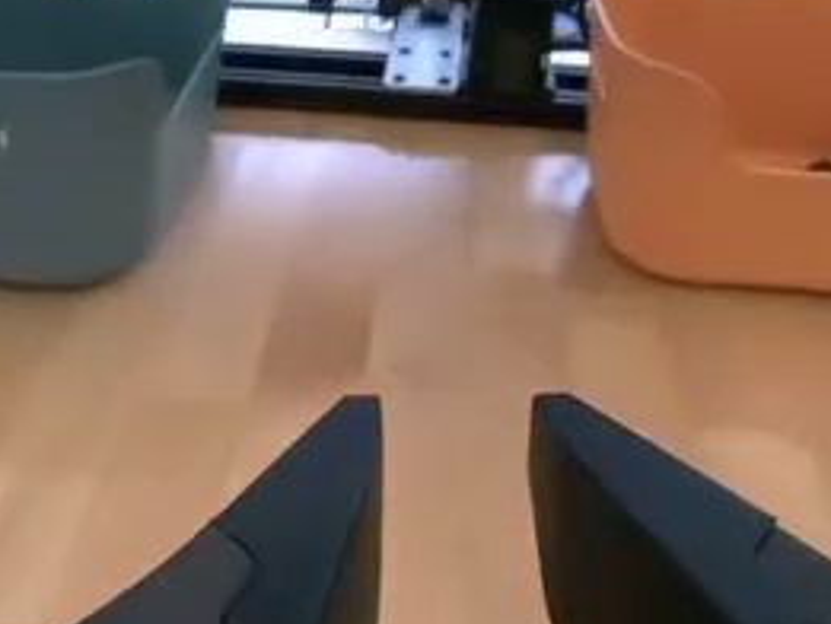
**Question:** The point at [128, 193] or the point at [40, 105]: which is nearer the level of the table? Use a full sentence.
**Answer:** Of the point at [128, 193] and the point at [40, 105], the point at [128, 193] is lower.

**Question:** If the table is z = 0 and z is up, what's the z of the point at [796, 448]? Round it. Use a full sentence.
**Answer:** Measured up from the table, the point at [796, 448] is at 0 cm.

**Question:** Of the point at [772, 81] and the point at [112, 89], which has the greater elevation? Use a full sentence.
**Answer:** Of the point at [772, 81] and the point at [112, 89], the point at [112, 89] is higher.

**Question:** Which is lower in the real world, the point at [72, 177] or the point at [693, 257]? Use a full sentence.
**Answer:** Of the point at [72, 177] and the point at [693, 257], the point at [693, 257] is lower.

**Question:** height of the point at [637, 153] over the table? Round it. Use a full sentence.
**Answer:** The point at [637, 153] is 7 cm above the table.

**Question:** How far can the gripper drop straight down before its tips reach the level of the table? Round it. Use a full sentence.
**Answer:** To bring its tips level with the table, the hand must descend 21 cm.

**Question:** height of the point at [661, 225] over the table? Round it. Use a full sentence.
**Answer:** Measured up from the table, the point at [661, 225] is at 4 cm.

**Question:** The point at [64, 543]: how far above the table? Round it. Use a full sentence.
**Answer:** Relative to the table, the height of the point at [64, 543] is 0 cm.

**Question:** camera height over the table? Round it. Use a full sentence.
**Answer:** The camera is 28 cm above the table.

